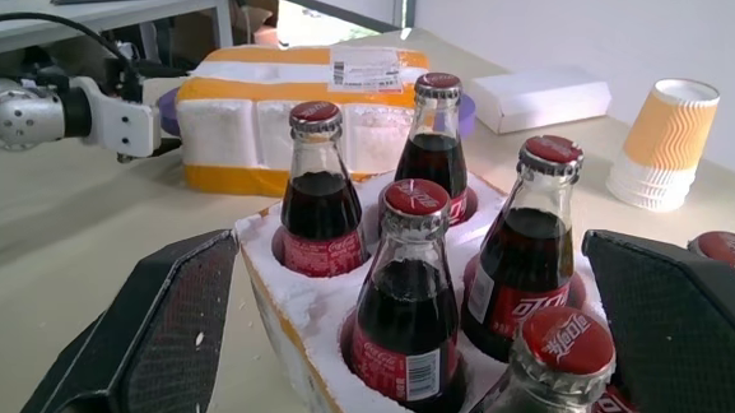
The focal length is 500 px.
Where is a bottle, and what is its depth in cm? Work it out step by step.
Position in the image: (525, 269)
Endpoints: (487, 234), (573, 262)
Apparent size = √((573 − 487)² + (262 − 234)²) = 90 px
True size ≈ 4.2 cm
Distance = focal length × true size / apparent size = 500 × 4.2 / 90 = 23.3 cm
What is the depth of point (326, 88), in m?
0.491
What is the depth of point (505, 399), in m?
0.154
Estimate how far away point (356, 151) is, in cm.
47.3
